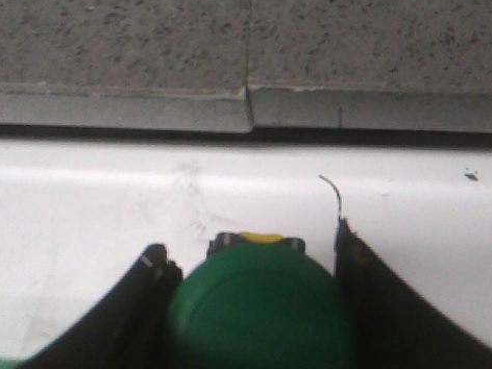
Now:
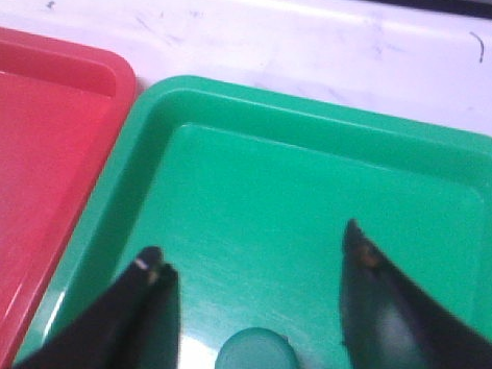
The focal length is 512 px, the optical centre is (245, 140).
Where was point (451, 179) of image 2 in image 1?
out of view
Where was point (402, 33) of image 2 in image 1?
[229, 193]
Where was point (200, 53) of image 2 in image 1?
out of view
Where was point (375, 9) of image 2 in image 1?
[186, 158]
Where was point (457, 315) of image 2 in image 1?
on the gripper
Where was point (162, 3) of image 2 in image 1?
out of view
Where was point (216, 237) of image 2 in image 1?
out of view
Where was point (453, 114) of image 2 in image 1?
hidden
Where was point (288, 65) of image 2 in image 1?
[75, 278]
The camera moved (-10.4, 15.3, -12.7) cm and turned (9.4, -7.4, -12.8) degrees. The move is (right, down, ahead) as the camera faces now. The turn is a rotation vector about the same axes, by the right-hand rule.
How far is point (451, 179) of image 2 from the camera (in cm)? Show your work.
Match in image 1: out of view, so can't triangulate
Depth by eye ≈ 33.0 cm
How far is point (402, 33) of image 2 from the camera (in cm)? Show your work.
Match in image 1: (229, 193)
Lens distortion: small
Without the rotation = (229, 193) rotated by (-9.4, 7.4, 12.8) degrees = (274, 282)
Shift in y = 282 - 33 = 249 px
Pixels from centre = 282 - 140 = 142 px
Depth = (focal length × move down - pixels from centre × move ahead) / shift = (512 × 15.3 - 142 × (-12.7)) / 249 = (7833.6 - (-1803.4)) / 249 = 9637 / 249 = 38.7 cm
